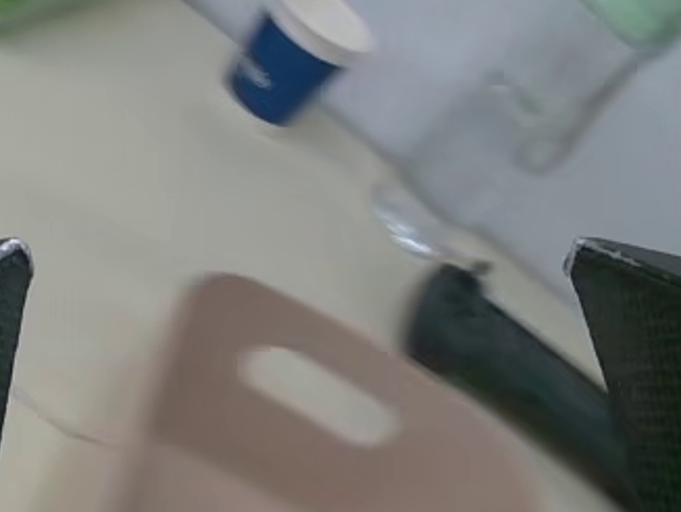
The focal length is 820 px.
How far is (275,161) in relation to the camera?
0.589 m

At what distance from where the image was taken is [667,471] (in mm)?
90

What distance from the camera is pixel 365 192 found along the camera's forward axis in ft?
2.126

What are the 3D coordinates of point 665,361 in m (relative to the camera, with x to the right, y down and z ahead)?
(0.033, 0.010, 0.089)

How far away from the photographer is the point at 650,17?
52.2cm

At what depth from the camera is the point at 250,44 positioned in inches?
23.69

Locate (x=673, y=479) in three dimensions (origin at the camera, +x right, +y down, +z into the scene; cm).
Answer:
(3.3, 2.2, 8.9)

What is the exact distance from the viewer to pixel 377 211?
2.100ft

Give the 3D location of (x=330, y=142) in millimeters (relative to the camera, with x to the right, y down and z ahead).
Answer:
(-9, -92, 662)

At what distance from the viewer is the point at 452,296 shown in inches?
22.03

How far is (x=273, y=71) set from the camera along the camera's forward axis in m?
0.594

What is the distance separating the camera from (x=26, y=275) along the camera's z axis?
101 millimetres
